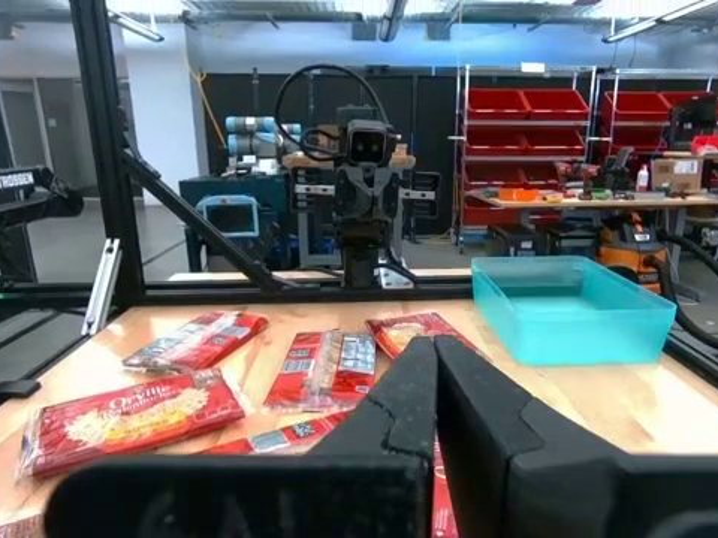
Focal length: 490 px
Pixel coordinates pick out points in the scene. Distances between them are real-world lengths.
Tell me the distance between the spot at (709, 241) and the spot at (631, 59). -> Approx. 2.23 metres
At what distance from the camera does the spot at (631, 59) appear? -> Approx. 4.73 metres
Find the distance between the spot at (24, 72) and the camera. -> Approx. 4.72 metres
